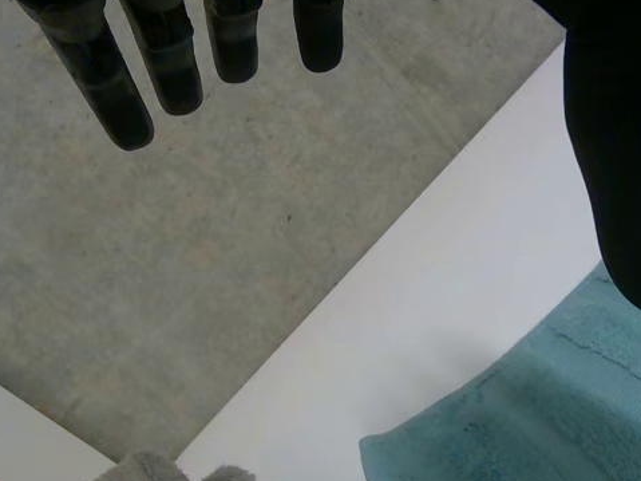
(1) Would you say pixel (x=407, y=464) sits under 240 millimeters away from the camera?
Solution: no
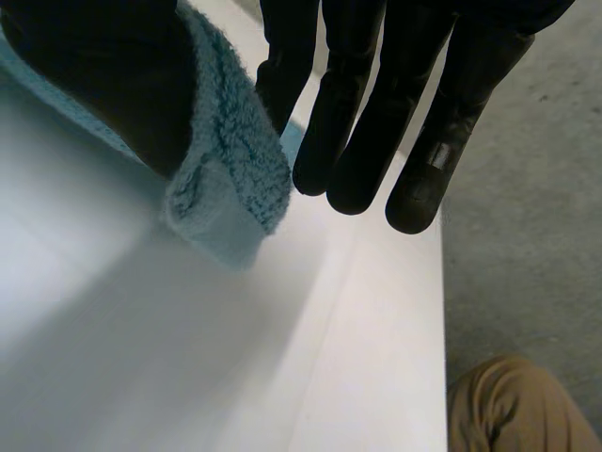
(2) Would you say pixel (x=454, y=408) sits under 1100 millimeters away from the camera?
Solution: yes
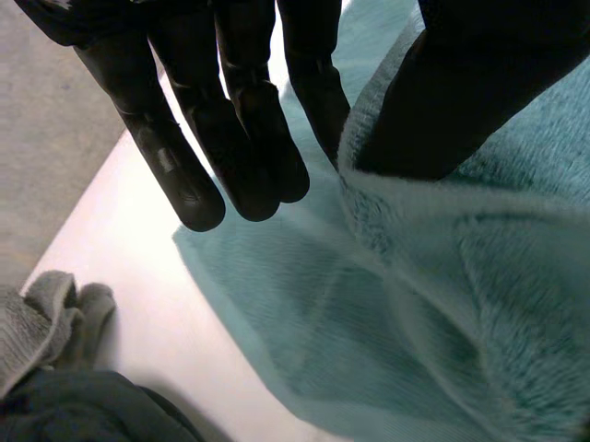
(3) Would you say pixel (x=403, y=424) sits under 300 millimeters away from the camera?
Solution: yes
